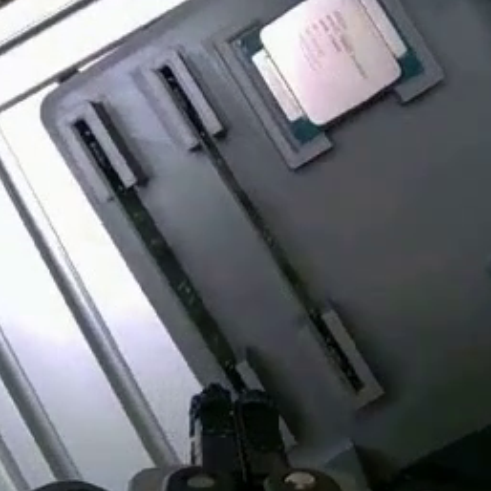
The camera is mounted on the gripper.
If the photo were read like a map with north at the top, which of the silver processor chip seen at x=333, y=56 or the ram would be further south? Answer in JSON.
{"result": "the ram"}
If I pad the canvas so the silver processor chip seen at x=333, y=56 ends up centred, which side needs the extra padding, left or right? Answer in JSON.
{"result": "right"}
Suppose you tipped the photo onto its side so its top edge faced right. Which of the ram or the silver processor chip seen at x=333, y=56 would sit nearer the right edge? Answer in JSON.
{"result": "the silver processor chip"}
